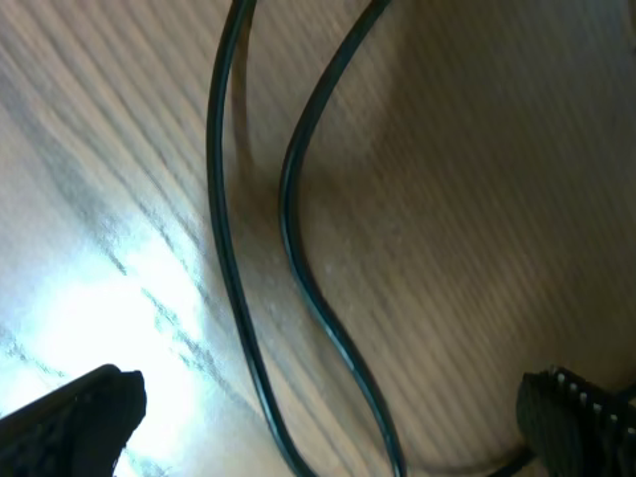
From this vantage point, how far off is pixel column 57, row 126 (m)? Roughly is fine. 0.14 meters.
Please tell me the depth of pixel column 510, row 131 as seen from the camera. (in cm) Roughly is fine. 15 centimeters.
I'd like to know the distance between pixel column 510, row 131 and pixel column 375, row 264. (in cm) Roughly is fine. 7 centimeters.
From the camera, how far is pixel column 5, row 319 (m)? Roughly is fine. 0.14 meters.
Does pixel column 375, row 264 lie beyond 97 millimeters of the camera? Yes.
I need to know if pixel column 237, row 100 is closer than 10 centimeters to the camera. No.
